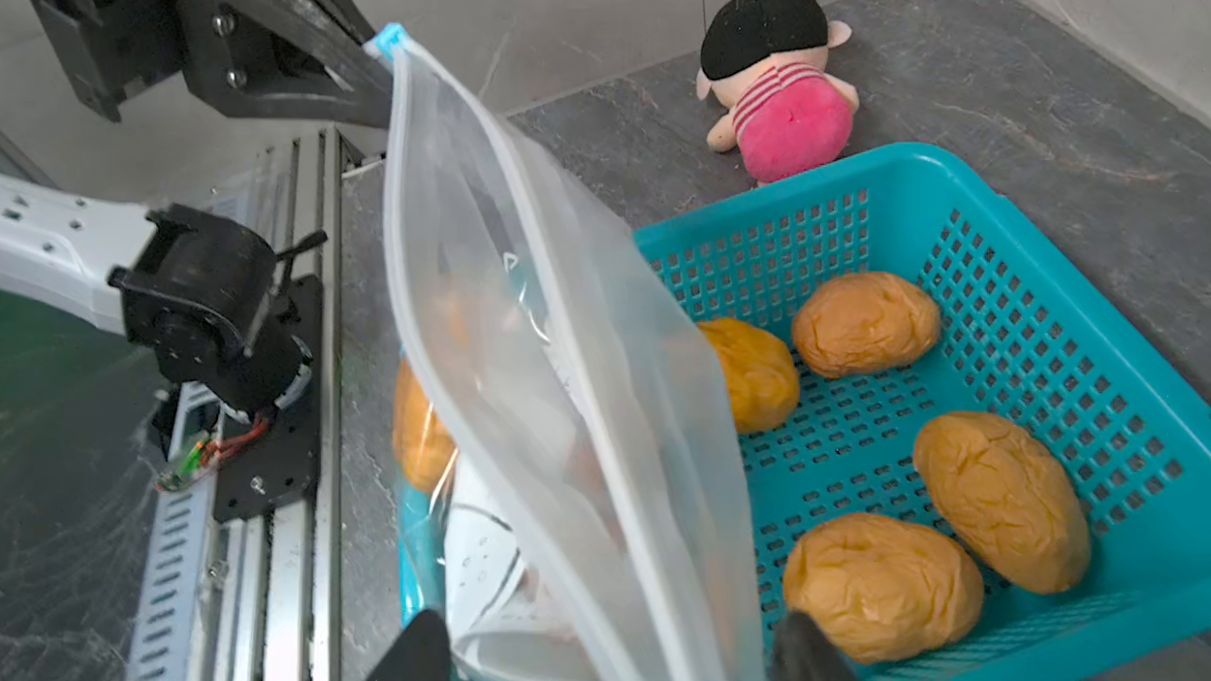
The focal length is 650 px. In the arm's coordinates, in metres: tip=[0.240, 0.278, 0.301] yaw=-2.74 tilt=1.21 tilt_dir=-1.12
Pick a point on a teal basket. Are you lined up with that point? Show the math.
Teal basket: at (1038, 356)
Going straight down, the gripper lands at: (625, 638)
Offset right in the image ≈ 0.188 m
Offset up in the image ≈ 0.171 m
Image right, in the arm's axes = (cos(yaw), sin(yaw)) = (cos(-2.74), sin(-2.74)) = (-0.920, -0.391)
Image up, in the arm's axes = (-sin(yaw), cos(yaw)) = (0.391, -0.920)
Move = offset right · image right + offset up · image up = 0.188 · (-0.920, -0.391) + 0.171 · (0.391, -0.920) = (-0.106, -0.231) m
New position = tip + move = (0.240, 0.278) + (-0.106, -0.231) = (0.134, 0.047) m
Length of the move = √((-0.106)² + (-0.231)²) = 0.254 m
Lined up (within 0.02 m)? 0.254 ≥ 0.02, so no
